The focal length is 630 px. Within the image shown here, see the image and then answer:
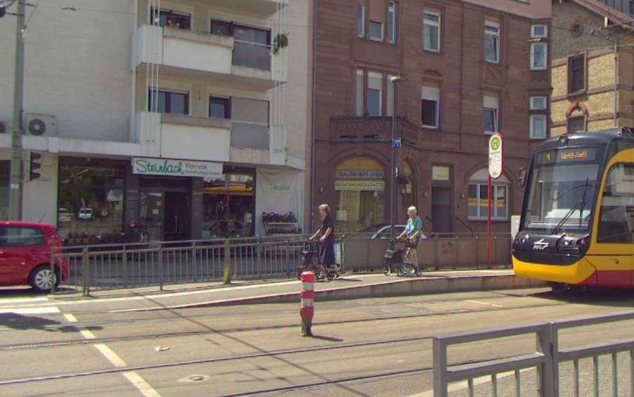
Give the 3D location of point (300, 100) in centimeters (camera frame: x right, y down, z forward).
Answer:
(-62, -381, 2543)

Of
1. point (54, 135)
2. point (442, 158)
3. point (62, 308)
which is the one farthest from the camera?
point (442, 158)

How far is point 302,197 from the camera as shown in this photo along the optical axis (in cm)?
2548

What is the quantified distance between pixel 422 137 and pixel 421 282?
15871mm

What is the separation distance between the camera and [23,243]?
13344 millimetres

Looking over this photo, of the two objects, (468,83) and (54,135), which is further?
(468,83)

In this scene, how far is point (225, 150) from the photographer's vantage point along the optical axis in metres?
22.0

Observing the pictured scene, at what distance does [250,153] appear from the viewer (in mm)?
22470

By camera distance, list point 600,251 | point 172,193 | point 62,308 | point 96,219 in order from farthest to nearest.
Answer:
1. point 172,193
2. point 96,219
3. point 600,251
4. point 62,308

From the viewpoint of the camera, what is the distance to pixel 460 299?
11566 mm

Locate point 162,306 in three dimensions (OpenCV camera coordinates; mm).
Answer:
(-2508, 1701, 10409)

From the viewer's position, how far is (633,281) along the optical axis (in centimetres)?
1259

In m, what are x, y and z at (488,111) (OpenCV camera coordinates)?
(9.95, -4.83, 35.70)

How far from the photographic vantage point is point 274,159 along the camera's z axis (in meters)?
23.0

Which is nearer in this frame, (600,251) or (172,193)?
(600,251)

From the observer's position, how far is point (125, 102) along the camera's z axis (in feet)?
72.8

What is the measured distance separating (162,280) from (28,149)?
6.28m

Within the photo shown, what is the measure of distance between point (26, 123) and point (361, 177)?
12.5m

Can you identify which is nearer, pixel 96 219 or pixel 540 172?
pixel 540 172

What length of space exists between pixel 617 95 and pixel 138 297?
106ft

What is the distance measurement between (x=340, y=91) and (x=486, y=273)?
13.8 meters

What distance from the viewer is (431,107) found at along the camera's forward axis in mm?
29097

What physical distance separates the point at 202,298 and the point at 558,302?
21.1ft
